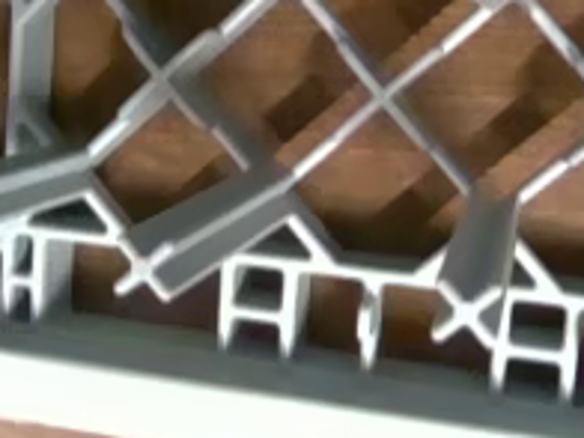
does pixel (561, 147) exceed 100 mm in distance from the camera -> yes
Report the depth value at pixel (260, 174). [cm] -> about 22.8 cm
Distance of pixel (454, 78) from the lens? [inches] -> about 9.3 in
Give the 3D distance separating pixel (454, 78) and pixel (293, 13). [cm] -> about 4.4 cm
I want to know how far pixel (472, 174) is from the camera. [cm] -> about 24.1 cm
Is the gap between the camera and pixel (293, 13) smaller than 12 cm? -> no
